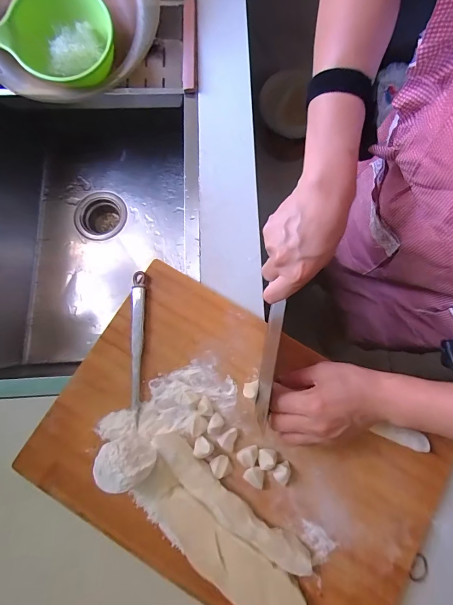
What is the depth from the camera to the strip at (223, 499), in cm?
38.2
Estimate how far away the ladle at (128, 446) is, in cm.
40.2
